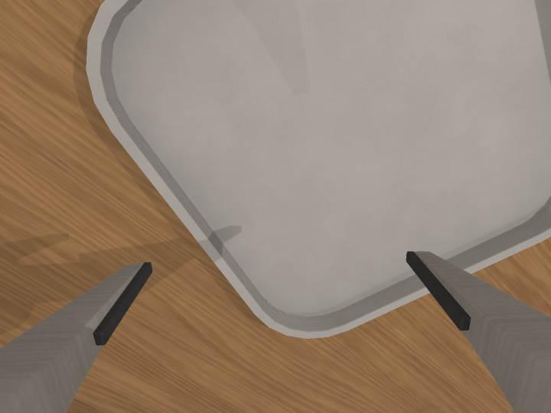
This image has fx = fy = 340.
<question>how far forward along the gripper's pointing direction is the tray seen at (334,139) relative to the finger tips
Report lengths in mm. Reply in plain English.</question>
<answer>Measured along the approach axis, the fingertips are short of the tray by 89 mm.</answer>
<question>Work out how far left or right point (504,257) is from the claw. Report lengths in mm. Reply in plain English.</question>
<answer>Lining my fingers up with point (504,257) takes a sideways move of 148 mm right.</answer>
<question>To aim at the tray, must I shift up or down in what my camera sees? Reply in plain English.</question>
<answer>As shown by the wrist cam, the gripper reaches the tray in aim by moving up.</answer>
<question>distance gripper fingertips→point (26,152) in mm? Reply in plain English.</question>
<answer>The Euclidean distance from the gripper fingertips to point (26,152) is 165 mm.</answer>
<question>Point (15,203): left or right of the hand? Reply in plain English.</question>
<answer>The side of the gripper that point (15,203) is on is the left.</answer>
<question>If you want to line up with the tray, is it a left or a right move? Reply in plain English.</question>
<answer>Measured against the claw, the tray lies right.</answer>
